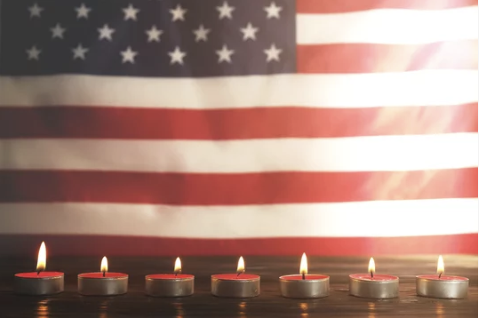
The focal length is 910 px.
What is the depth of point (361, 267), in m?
0.87
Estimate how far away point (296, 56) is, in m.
0.91
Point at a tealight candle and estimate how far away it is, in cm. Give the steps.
Pixel: (39, 278)
Edge pixels: (15, 290), (61, 272)
Apparent span = sqrt((61 - 15)**2 + (290 - 272)**2) = 49 px
Actual span ~ 3.8 cm
Depth = focal length * actual span / apparent span = 910 * 3.8 / 49 = 70.6 cm
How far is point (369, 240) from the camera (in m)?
0.91
